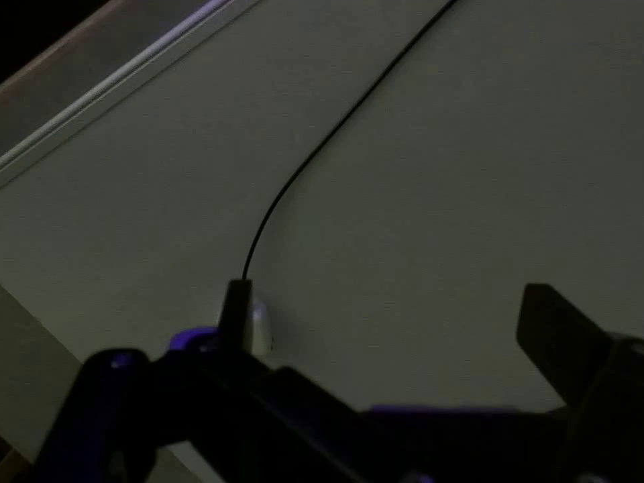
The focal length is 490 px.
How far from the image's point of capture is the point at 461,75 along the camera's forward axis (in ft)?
1.218

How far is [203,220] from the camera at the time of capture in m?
0.419

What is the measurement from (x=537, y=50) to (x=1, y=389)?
1.932 feet

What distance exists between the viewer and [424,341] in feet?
1.565

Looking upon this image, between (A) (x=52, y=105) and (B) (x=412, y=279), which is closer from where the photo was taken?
(A) (x=52, y=105)

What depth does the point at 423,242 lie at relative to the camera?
431mm

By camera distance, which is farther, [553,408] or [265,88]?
[553,408]

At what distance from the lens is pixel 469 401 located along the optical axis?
0.511 meters

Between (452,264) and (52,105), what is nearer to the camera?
(52,105)

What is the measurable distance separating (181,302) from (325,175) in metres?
0.181

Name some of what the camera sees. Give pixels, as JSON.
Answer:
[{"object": "cord", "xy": [325, 141]}, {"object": "plug", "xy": [261, 327]}]

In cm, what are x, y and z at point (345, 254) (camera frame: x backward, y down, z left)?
(-43.5, 1.2, -2.1)

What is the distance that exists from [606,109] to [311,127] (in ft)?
0.735

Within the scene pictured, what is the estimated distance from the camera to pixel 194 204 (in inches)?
16.25

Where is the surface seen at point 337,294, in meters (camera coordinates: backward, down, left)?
(-0.453, 0.049, -0.014)

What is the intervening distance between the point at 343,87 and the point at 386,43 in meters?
0.043

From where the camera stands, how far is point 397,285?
0.449m

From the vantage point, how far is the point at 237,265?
43.8 cm
